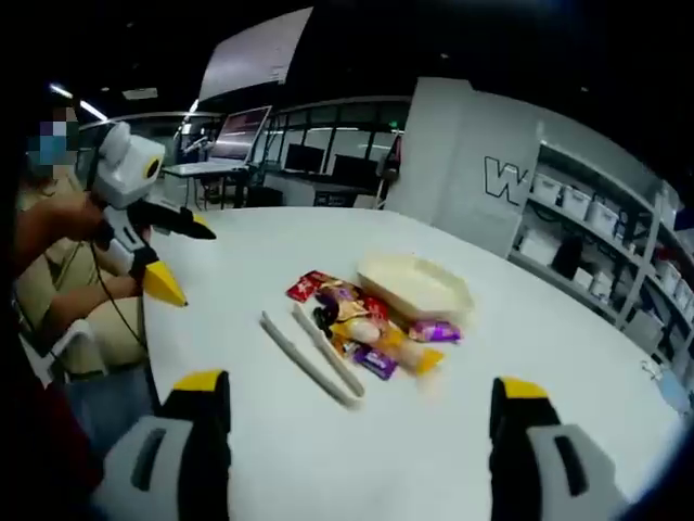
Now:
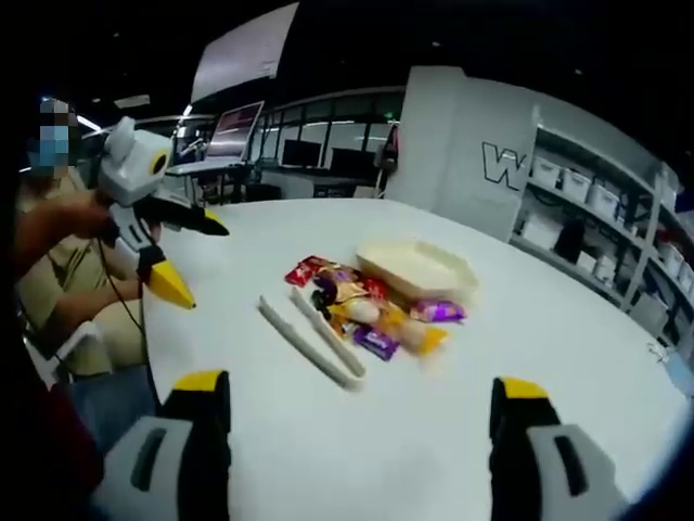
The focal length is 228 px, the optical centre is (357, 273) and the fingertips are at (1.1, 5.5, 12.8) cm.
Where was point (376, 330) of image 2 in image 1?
[376, 350]
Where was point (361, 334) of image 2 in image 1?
[361, 354]
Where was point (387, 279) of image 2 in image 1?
[387, 298]
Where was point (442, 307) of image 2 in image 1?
[440, 328]
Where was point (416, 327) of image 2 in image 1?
[414, 348]
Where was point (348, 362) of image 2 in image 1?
[349, 381]
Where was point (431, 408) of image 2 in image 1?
[426, 427]
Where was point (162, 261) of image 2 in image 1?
[155, 261]
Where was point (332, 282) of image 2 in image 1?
[334, 300]
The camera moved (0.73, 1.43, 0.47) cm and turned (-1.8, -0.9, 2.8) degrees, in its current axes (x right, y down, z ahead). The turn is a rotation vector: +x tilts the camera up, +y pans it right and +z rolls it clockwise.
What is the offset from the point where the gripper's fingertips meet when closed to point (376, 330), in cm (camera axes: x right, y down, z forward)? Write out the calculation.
Match in image 1: (376, 350)
Lens distortion: too large to triangulate
Depth ≈ 22.3 cm
Right of the camera = (x - centre x) * depth / focal length = (376 - 357) * 22.3 / 228 = 1.9 cm
Down from the camera = (y - centre y) * depth / focal length = (330 - 273) * 22.3 / 228 = 5.6 cm
From the fingertips = (right, down, depth) - fingertips = (1.9, 5.6, 22.3) - (1.1, 5.5, 12.8) = (0.8, 0.1, 9.5) cm
Is that point where the fingertips would close? no
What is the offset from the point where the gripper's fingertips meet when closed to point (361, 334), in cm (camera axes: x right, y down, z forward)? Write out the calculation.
Match in image 1: (361, 354)
Lens distortion: too large to triangulate
Depth ≈ 21.8 cm
Right of the camera ≈ 0.4 cm
Down from the camera ≈ 6.0 cm
From the fingertips = (right, down, depth) - fingertips = (0.4, 6.0, 21.8) - (1.1, 5.5, 12.8) = (-0.7, 0.5, 9.0) cm
Is that point where the fingertips would close? no
